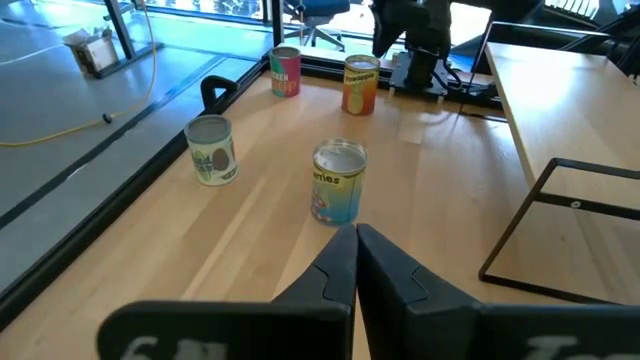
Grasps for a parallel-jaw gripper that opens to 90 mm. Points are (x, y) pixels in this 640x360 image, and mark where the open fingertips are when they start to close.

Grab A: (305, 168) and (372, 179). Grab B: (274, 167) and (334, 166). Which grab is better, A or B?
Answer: A

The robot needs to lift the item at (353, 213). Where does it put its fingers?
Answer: [[305, 170], [371, 177]]

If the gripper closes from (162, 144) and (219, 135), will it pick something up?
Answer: No

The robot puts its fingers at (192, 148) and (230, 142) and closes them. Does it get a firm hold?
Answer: No

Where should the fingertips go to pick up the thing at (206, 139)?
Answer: [[181, 151], [240, 140]]

